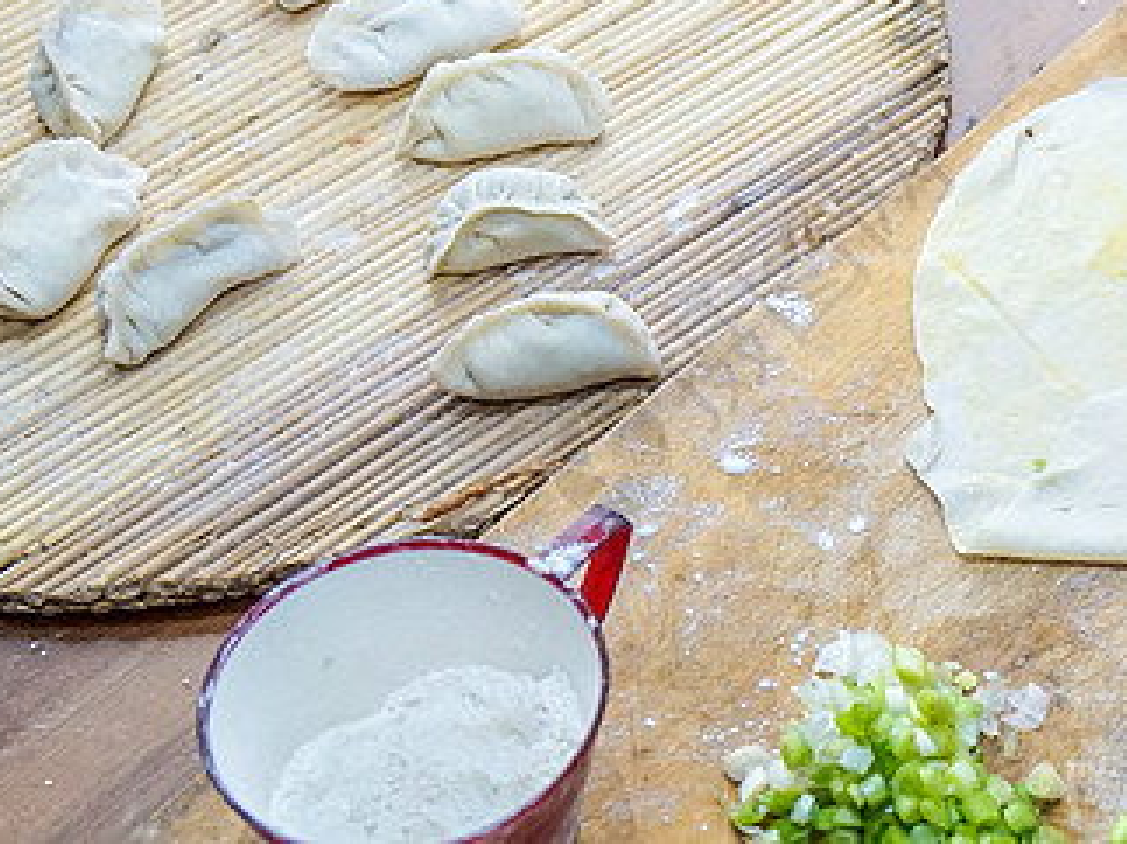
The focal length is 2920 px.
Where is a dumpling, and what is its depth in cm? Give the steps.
Pixel: (547, 348)
Edges: (432, 365), (649, 337)
Apparent span = √((649 - 432)² + (365 - 337)²) = 219 px
Physical span ≈ 8.2 cm
Distance = focal length × physical span / apparent span = 2920 × 8.2 / 219 = 109.3 cm
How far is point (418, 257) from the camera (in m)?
1.154
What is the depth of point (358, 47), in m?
1.214
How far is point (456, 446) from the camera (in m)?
1.093
